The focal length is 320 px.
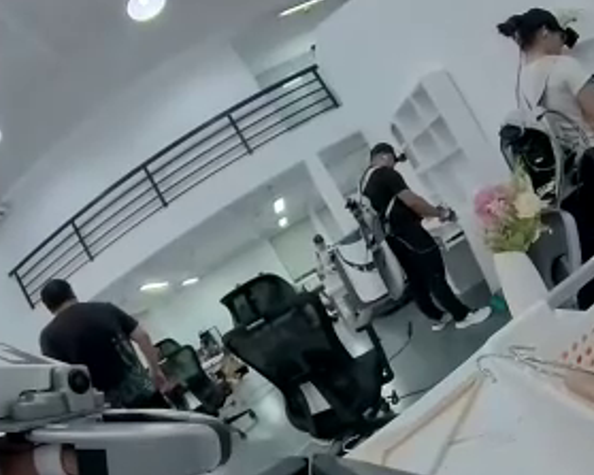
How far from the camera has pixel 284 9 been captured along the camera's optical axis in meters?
4.909

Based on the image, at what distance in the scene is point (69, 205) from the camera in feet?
15.336

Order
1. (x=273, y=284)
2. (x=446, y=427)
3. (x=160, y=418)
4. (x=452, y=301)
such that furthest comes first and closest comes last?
1. (x=452, y=301)
2. (x=273, y=284)
3. (x=446, y=427)
4. (x=160, y=418)

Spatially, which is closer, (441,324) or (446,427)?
(446,427)

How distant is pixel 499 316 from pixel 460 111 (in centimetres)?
164.4

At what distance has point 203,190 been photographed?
4715 mm

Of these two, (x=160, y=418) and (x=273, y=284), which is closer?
(x=160, y=418)

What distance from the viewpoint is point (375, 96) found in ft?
12.122

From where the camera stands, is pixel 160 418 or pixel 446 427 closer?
pixel 160 418

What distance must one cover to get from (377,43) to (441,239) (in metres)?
2.110

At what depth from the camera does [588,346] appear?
24.4 centimetres

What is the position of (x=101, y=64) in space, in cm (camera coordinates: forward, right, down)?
(435.8, -292.4, -269.7)

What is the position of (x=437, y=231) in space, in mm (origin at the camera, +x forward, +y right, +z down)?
(2534, 1152, -78)

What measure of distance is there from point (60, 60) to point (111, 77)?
2.658ft

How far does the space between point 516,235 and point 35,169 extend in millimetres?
6479

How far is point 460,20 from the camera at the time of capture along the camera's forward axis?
1.990 meters

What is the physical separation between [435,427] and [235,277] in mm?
4918

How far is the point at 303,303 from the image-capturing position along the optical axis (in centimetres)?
123.6

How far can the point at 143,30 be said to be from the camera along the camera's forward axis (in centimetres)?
430.8

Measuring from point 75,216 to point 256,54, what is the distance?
3.850m

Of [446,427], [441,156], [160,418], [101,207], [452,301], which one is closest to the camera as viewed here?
[160,418]

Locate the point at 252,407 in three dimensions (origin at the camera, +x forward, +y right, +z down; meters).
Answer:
(3.116, -0.500, 1.808)

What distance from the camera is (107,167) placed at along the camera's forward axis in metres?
4.730
